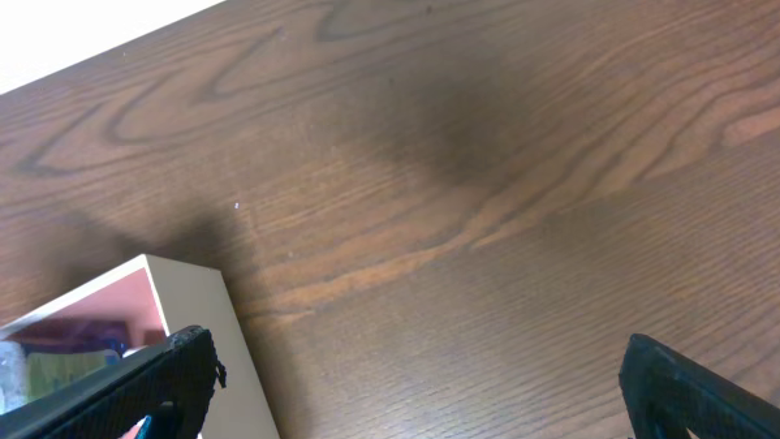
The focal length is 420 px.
sideways offset of the box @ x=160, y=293 from fingertips (centimeters): left 16.9
